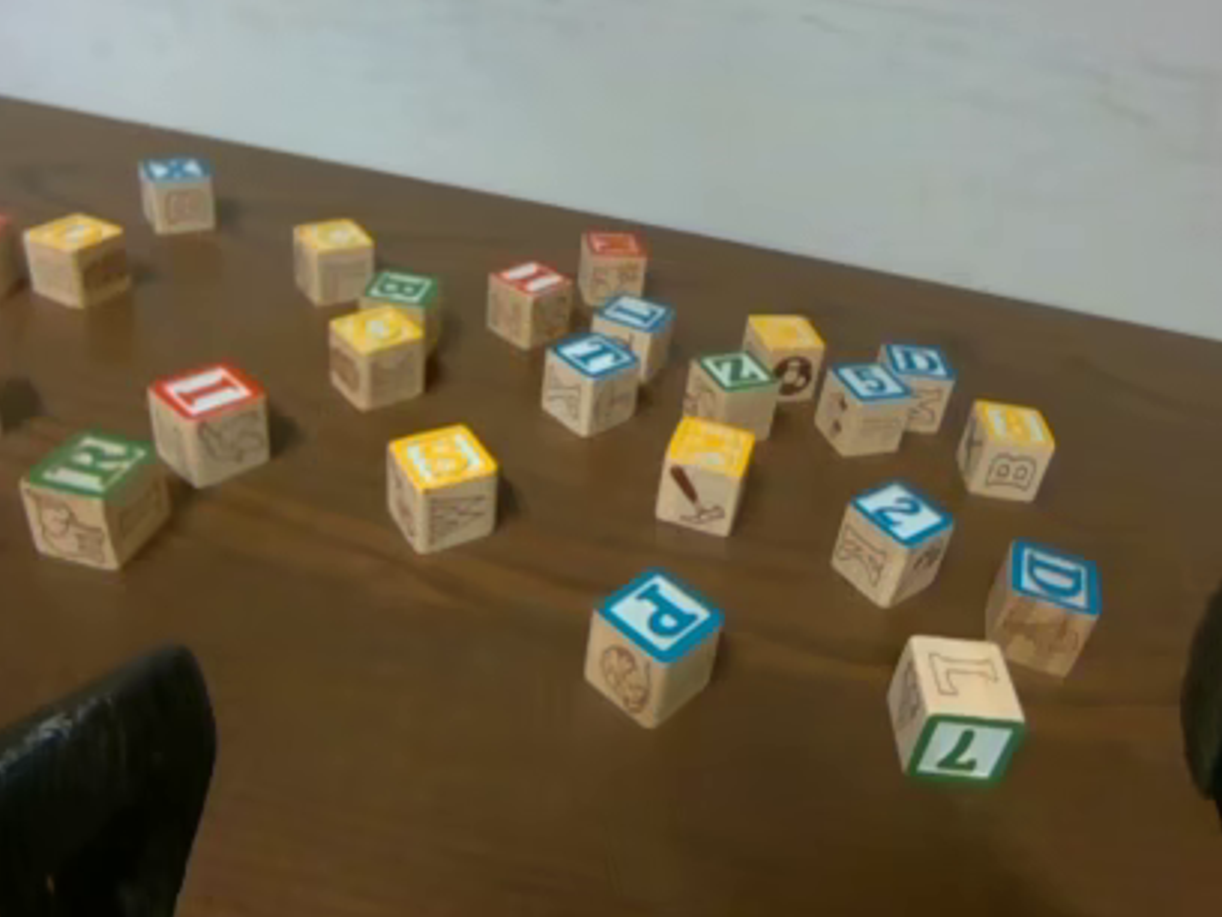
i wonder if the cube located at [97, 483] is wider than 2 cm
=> yes
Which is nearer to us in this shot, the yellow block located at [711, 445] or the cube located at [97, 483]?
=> the cube
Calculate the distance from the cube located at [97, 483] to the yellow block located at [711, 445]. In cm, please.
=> roughly 20.8 cm
